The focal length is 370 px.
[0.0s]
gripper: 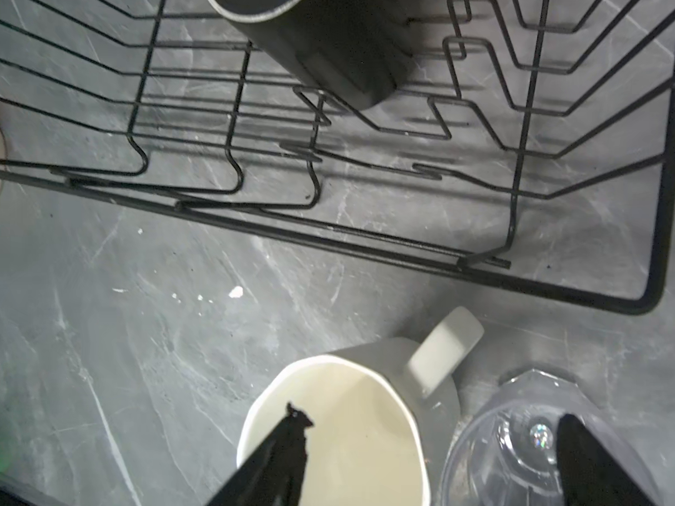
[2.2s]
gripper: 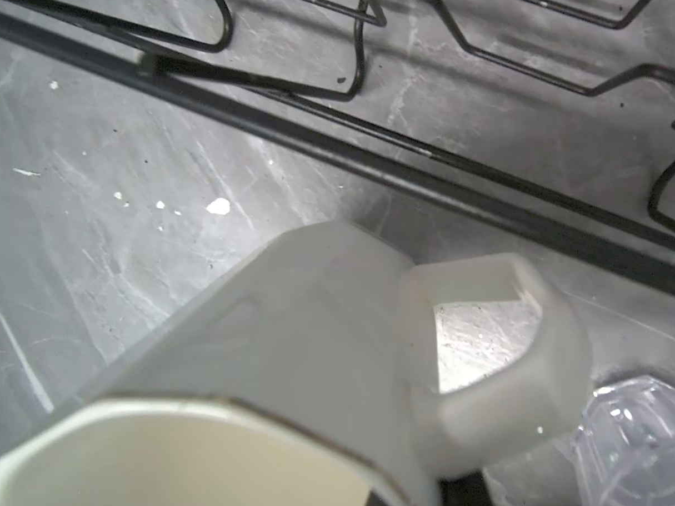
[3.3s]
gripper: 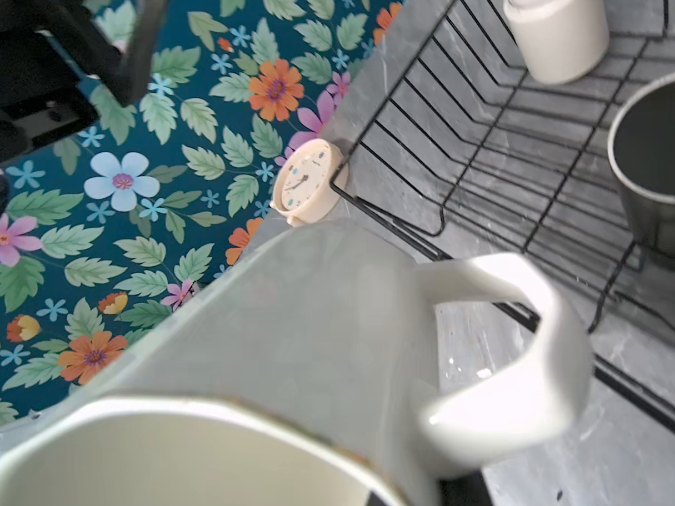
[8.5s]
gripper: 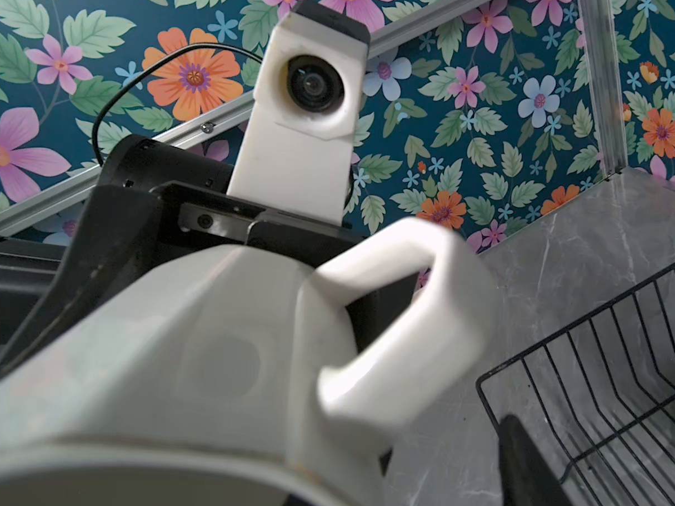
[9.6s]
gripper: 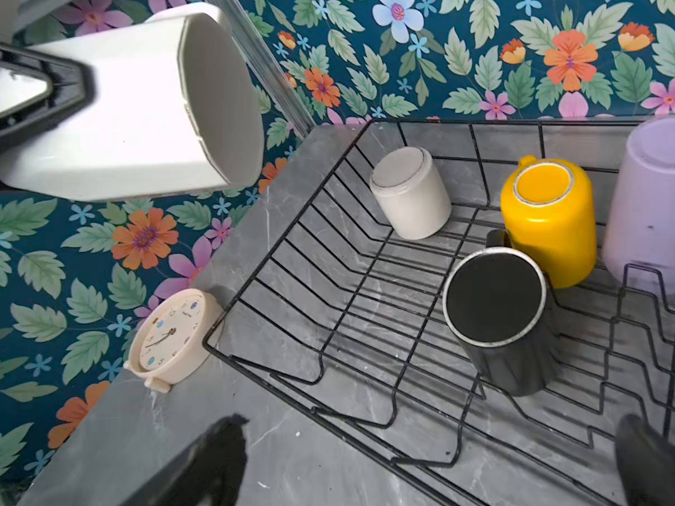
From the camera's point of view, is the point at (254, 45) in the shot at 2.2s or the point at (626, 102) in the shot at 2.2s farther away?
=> The point at (254, 45) in the shot at 2.2s, it's more distant.
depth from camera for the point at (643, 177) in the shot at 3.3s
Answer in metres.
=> Maybe 0.164 m.
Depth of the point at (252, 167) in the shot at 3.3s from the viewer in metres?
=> The depth is 0.735 m.
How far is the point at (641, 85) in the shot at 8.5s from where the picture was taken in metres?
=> That's 0.529 m.
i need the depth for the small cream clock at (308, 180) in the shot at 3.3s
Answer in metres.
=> The depth is 0.587 m.
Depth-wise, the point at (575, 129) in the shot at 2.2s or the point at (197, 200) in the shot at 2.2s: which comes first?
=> The point at (575, 129) in the shot at 2.2s sits closer.
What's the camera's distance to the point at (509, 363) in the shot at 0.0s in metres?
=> Estimated at 0.225 m.
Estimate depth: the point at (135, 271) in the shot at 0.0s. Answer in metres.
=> 0.385 m or so.
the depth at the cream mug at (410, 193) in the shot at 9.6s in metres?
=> Around 0.417 m.
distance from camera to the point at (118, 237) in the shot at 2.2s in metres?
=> Roughly 0.250 m from the viewpoint.
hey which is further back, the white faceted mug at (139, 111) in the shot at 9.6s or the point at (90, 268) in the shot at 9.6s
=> I'd go with the point at (90, 268) in the shot at 9.6s.
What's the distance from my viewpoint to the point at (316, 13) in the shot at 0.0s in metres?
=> About 0.171 m from the camera.
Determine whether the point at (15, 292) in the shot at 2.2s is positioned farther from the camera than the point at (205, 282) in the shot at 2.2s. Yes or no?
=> yes
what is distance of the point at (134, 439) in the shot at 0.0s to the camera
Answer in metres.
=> I'd estimate 0.369 m.
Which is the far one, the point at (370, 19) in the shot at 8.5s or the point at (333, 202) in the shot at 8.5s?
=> The point at (370, 19) in the shot at 8.5s is further away.
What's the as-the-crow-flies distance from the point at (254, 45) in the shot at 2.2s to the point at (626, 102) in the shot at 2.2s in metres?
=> Around 0.182 m, point to point.
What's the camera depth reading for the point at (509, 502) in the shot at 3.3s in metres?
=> Maybe 0.271 m.
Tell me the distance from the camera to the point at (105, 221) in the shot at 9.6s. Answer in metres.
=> Maybe 0.708 m.
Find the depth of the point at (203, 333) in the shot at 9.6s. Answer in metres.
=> It's roughly 0.586 m from the lens.
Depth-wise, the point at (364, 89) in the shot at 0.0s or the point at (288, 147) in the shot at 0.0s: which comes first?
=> The point at (364, 89) in the shot at 0.0s, I think.
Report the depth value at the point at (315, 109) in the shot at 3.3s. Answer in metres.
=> The depth is 0.746 m.
